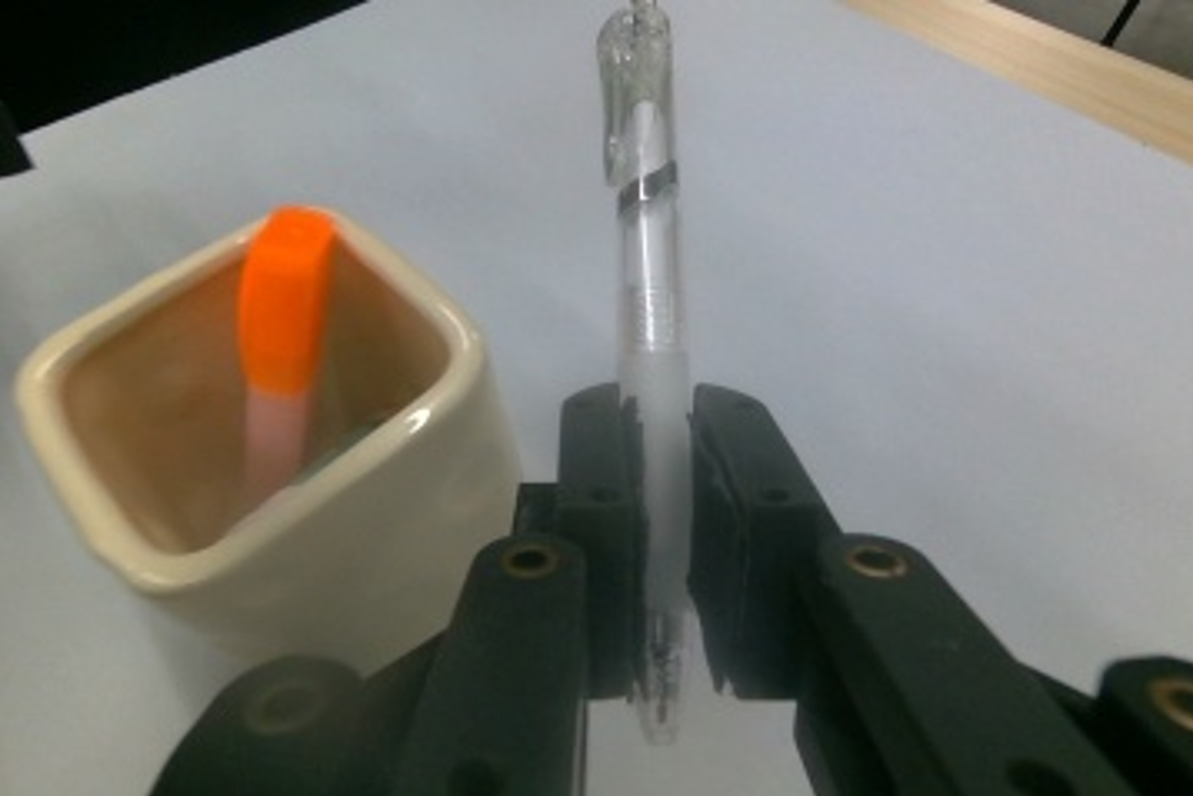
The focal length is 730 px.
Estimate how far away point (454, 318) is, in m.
0.154
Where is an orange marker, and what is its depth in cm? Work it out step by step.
Location: (284, 301)
Endpoints: (238, 352), (317, 363)
Size in the image = √((317 − 238)² + (363 − 352)²) = 80 px
True size ≈ 1.8 cm
Distance = focal length × true size / size in the image = 730 × 1.8 / 80 = 16.4 cm
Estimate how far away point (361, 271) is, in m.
0.173
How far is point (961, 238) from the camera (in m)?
0.306
